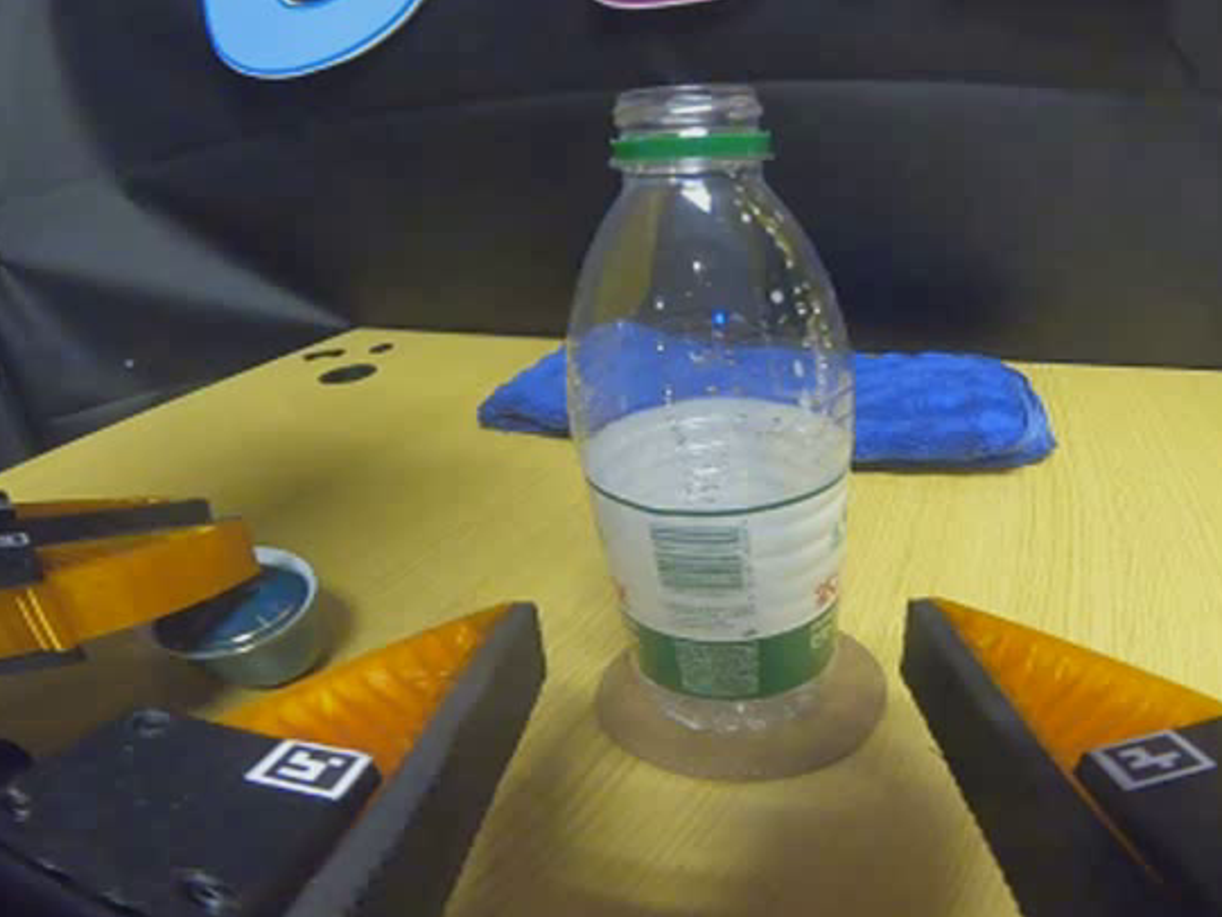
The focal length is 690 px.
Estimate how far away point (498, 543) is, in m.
0.306
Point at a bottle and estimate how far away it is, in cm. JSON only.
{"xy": [705, 371], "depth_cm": 13.2}
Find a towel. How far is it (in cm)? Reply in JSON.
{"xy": [947, 412], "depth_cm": 36.9}
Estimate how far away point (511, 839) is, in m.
0.147
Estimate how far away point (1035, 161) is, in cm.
40.6
